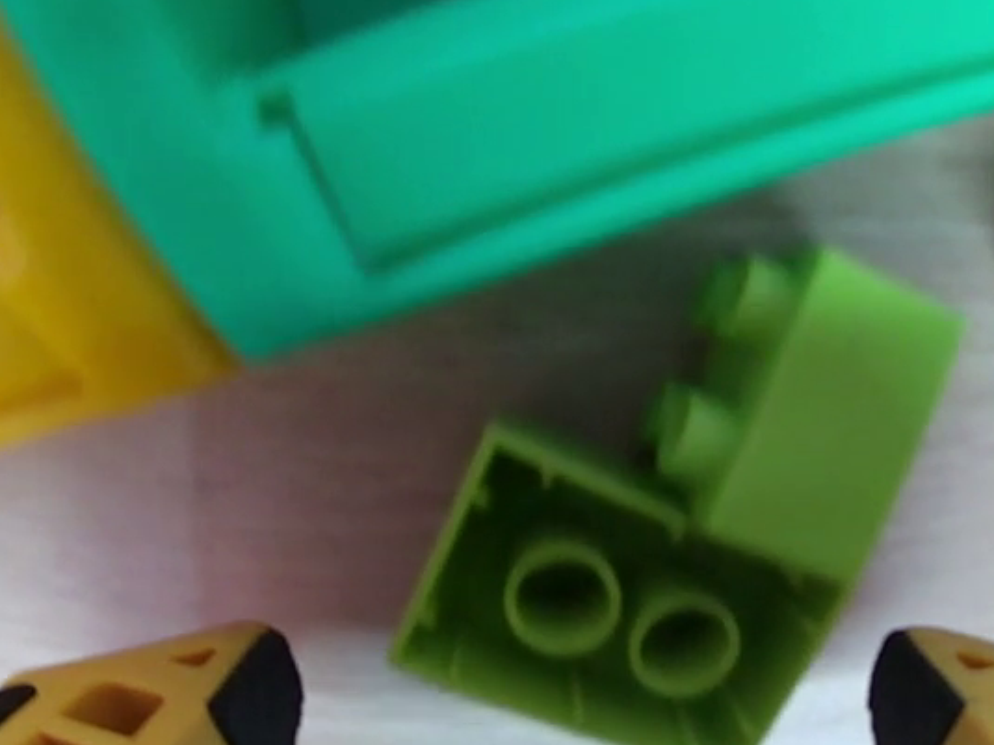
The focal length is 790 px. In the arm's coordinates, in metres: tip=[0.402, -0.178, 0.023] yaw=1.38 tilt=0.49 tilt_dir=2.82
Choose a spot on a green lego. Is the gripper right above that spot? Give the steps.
Green lego: at (792, 446)
Where the gripper would land: (599, 674)
Gap right in the image ≈ 0.018 m
Gap up in the image ≈ 0.033 m
Image right, in the arm's axes = (cos(yaw), sin(yaw)) = (cos(1.38), sin(1.38)) = (0.190, 0.982)
Image up, in the arm's axes = (-sin(yaw), cos(yaw)) = (-0.982, 0.190)
Move = gap right * image right + gap up * image up = 0.018 * (0.190, 0.982) + 0.033 * (-0.982, 0.190) = (-0.029, 0.024) m
Target = tip + move = (0.402, -0.178) + (-0.029, 0.024) = (0.373, -0.154) m
Distance to move = sqrt((-0.029)^2 + 0.024^2) = 0.038 m
Lined up (within 0.02 m)? 0.038 >= 0.02, so no
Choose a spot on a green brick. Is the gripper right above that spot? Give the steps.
Green brick: at (575, 604)
Where the gripper would land: (599, 674)
Gap right in the image ≈ -0.003 m
Gap up in the image ≈ 0.010 m
Image right, in the arm's axes = (cos(yaw), sin(yaw)) = (cos(1.38), sin(1.38)) = (0.190, 0.982)
Image up, in the arm's axes = (-sin(yaw), cos(yaw)) = (-0.982, 0.190)
Move = gap right * image right + gap up * image up = -0.003 * (0.190, 0.982) + 0.010 * (-0.982, 0.190) = (-0.010, -0.001) m
Target = tip + move = (0.402, -0.178) + (-0.010, -0.001) = (0.392, -0.179) m
Distance to move = sqrt((-0.010)^2 + (-0.001)^2) = 0.010 m
Lined up (within 0.02 m)? 0.010 < 0.02, so yes
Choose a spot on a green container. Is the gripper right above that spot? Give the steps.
Green container: at (368, 75)
Where the gripper would land: (599, 674)
Gap right in the image ≈ -0.021 m
Gap up in the image ≈ 0.064 m
Image right, in the arm's axes = (cos(yaw), sin(yaw)) = (cos(1.38), sin(1.38)) = (0.190, 0.982)
Image up, in the arm's axes = (-sin(yaw), cos(yaw)) = (-0.982, 0.190)
Move = gap right * image right + gap up * image up = -0.021 * (0.190, 0.982) + 0.064 * (-0.982, 0.190) = (-0.067, -0.008) m
Target = tip + move = (0.402, -0.178) + (-0.067, -0.008) = (0.335, -0.186) m
Distance to move = sqrt((-0.067)^2 + (-0.008)^2) = 0.067 m
Lined up (within 0.02 m)? 0.067 >= 0.02, so no
